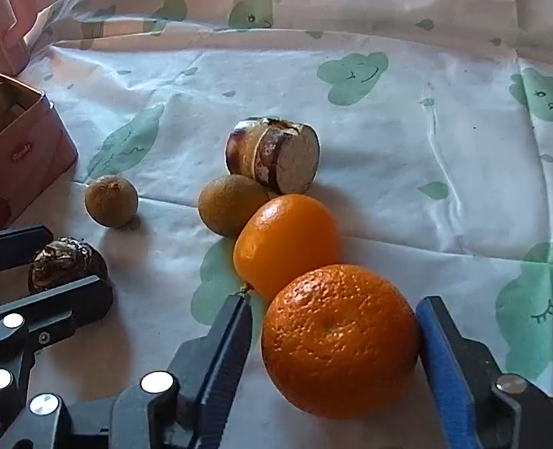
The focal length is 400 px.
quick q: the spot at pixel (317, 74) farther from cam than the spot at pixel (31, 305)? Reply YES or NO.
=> YES
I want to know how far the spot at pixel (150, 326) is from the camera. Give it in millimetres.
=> 148 mm.
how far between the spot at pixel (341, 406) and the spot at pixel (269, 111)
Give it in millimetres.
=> roughly 175 mm
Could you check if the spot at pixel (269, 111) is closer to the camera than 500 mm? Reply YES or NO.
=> YES
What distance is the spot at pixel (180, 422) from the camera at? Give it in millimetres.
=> I'd say 72 mm.
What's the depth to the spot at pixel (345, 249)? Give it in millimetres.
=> Around 156 mm.
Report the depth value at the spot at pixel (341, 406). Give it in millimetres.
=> That's 96 mm.
